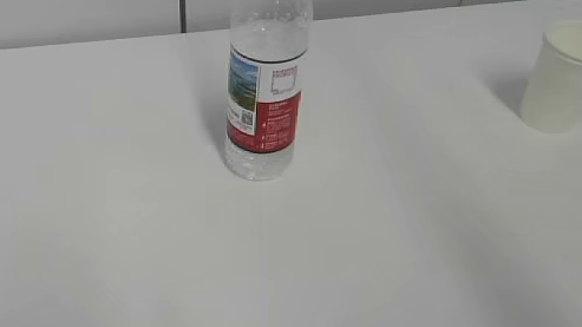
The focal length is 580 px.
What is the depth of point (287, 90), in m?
0.45
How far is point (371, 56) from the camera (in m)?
0.67
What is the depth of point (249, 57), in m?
0.43
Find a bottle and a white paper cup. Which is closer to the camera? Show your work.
Bottle: at (272, 13), depth ≈ 40.3 cm
White paper cup: at (553, 102), depth ≈ 55.5 cm
Compare the depths: 40.3 < 55.5
Closer: bottle
